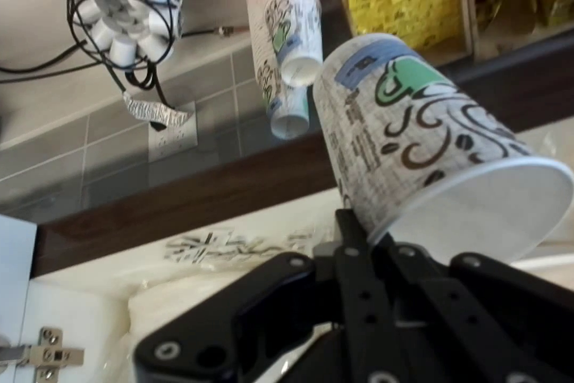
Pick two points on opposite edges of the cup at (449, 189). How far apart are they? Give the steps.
Physical size ≈ 12.9 cm
Opposite edges: (314, 87), (528, 250)
Size in the image = √((528 - 314)² + (250 - 87)²) = 269 px
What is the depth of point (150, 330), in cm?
41.6
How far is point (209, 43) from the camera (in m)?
0.91
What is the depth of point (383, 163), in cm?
14.8
